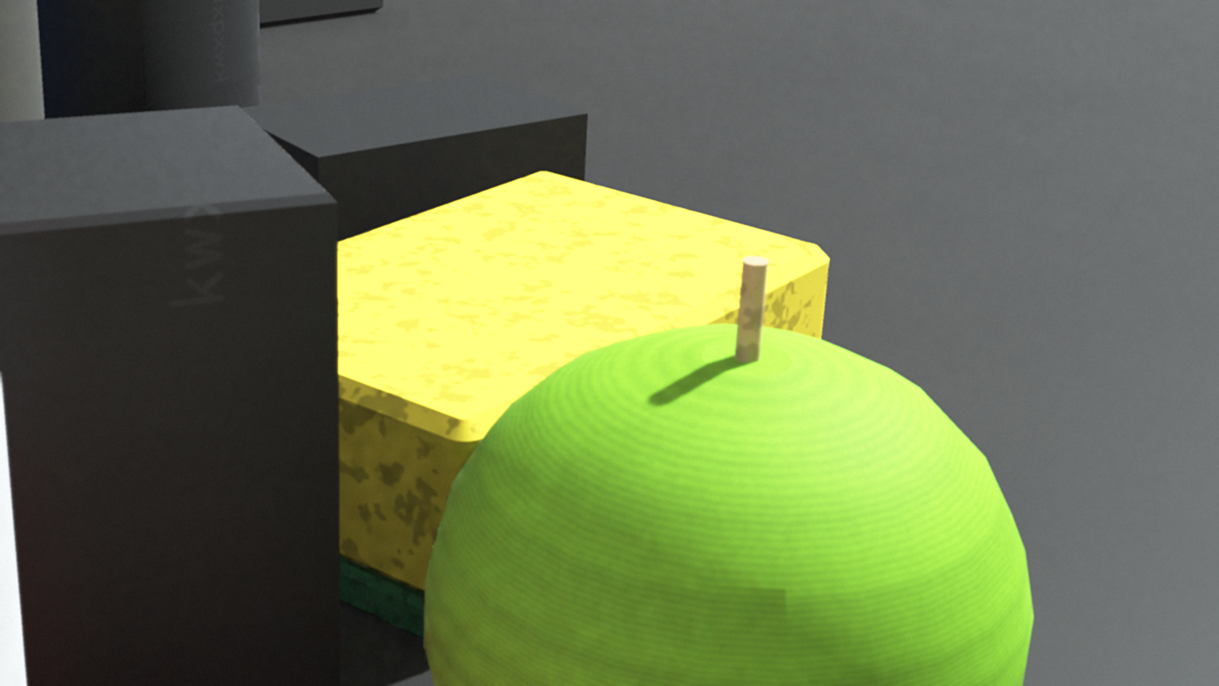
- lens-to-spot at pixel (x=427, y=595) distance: 185 mm
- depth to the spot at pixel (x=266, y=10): 537 mm
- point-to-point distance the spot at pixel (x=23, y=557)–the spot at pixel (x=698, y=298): 116 mm
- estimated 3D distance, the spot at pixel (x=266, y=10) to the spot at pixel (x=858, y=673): 414 mm
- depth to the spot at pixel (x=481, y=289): 263 mm
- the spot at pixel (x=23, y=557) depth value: 174 mm
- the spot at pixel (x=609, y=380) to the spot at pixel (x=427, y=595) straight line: 29 mm
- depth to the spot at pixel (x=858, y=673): 162 mm
